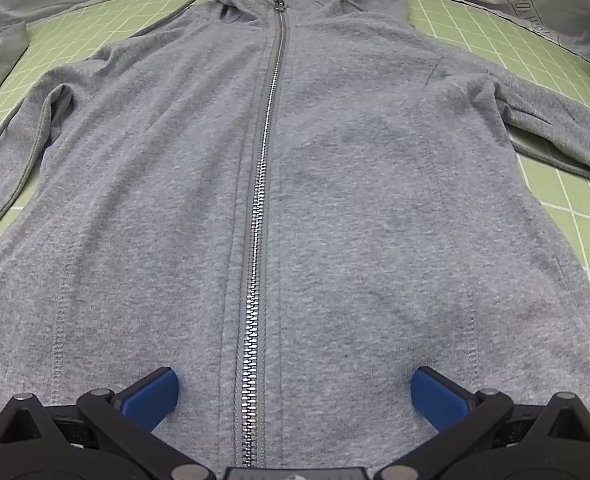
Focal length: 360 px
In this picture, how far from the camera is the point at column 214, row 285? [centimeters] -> 15.6 cm.
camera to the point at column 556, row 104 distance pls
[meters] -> 0.248 m.
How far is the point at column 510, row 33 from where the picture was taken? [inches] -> 14.8 in.
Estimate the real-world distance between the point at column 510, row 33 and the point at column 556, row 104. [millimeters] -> 223 mm.
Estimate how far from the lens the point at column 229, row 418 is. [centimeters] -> 12.4 cm.
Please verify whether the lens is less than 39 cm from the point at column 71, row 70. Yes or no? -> Yes.
